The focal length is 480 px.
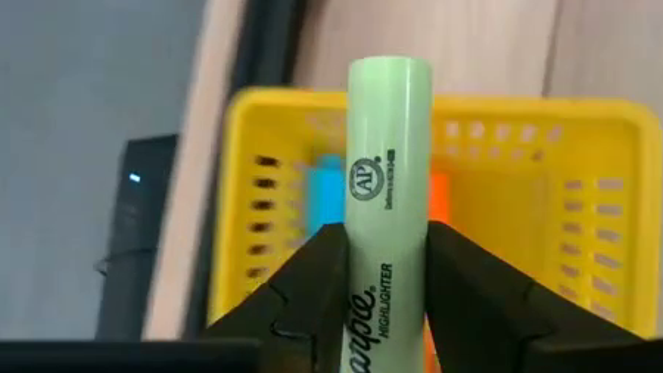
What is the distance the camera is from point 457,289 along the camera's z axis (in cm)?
8.1

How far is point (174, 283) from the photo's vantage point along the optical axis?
207mm

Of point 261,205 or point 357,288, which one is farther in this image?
point 261,205

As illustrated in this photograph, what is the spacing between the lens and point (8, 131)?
51.78 inches

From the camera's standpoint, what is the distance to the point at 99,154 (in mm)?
1238

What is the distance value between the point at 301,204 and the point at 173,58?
3.692 feet

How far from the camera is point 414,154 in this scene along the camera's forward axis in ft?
0.302

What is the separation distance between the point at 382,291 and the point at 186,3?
4.023ft

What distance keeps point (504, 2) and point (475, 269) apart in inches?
5.19

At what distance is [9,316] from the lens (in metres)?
1.306

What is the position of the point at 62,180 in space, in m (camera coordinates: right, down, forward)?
(-0.707, -0.016, 1.267)

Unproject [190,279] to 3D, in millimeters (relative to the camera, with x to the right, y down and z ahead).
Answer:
(-58, 38, 200)

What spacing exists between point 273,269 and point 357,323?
0.225 feet

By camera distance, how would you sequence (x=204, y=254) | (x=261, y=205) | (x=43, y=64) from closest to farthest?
(x=261, y=205), (x=204, y=254), (x=43, y=64)

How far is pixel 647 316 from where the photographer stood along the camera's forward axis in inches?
4.52

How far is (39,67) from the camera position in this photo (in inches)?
50.84

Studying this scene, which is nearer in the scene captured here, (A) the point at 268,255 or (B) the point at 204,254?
(A) the point at 268,255

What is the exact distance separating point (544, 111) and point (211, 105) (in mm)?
131

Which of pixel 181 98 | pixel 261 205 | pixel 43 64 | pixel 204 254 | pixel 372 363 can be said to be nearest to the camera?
pixel 372 363

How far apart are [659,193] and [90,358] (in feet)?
0.413

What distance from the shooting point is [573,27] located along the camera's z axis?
0.551ft

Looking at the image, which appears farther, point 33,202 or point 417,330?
point 33,202

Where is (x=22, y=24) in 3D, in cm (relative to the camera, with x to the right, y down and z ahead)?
(-85.3, -44.8, 130.8)
